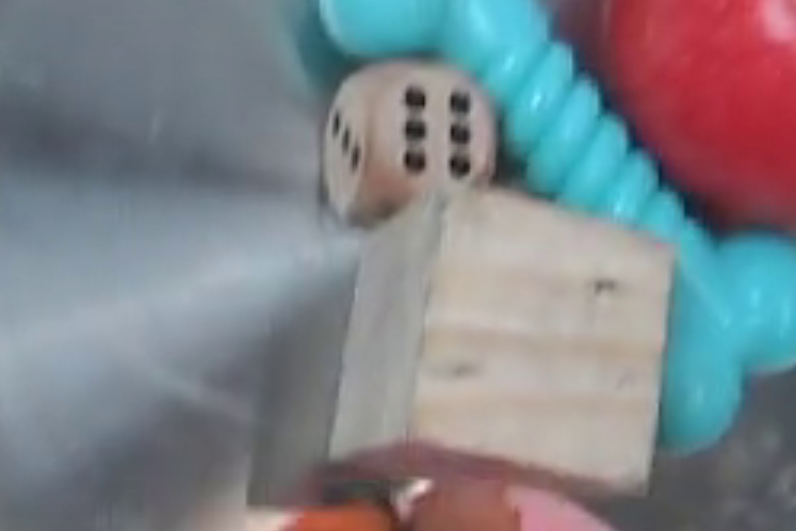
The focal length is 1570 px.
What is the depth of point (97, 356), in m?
0.31
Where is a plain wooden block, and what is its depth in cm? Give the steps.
Location: (509, 315)
Endpoints: (349, 320), (661, 353)
Size in the image = sqrt((661 - 349)^2 + (353 - 320)^2) = 314 px
Actual size ≈ 6.4 cm
Depth = focal length * actual size / size in the image = 1570 * 6.4 / 314 = 32.0 cm
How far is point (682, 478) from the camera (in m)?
0.35
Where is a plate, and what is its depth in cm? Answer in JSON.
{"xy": [84, 267], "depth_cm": 31.7}
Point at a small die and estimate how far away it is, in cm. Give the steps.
Location: (410, 129)
Endpoints: (325, 161), (491, 102)
Size in the image = sqrt((491 - 325)^2 + (161 - 102)^2) = 176 px
Actual size ≈ 3.7 cm
Depth = focal length * actual size / size in the image = 1570 * 3.7 / 176 = 33.0 cm
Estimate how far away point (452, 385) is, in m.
0.29
